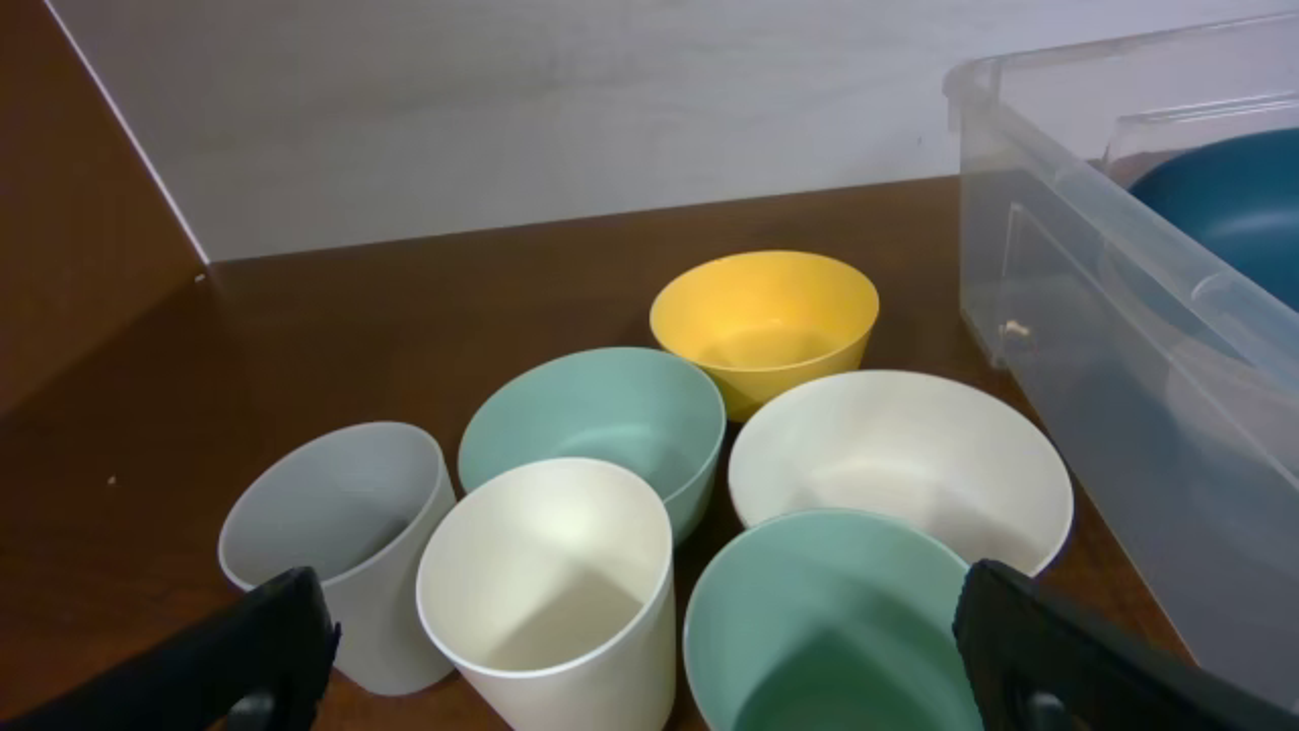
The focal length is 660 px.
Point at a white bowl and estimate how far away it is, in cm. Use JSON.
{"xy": [890, 443], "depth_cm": 29.5}
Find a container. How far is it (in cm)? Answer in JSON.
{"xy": [1143, 342], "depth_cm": 20.6}
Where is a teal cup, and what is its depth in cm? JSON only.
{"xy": [827, 591], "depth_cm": 20.2}
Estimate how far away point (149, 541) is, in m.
0.349
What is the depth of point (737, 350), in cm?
39.8
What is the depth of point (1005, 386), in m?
0.339
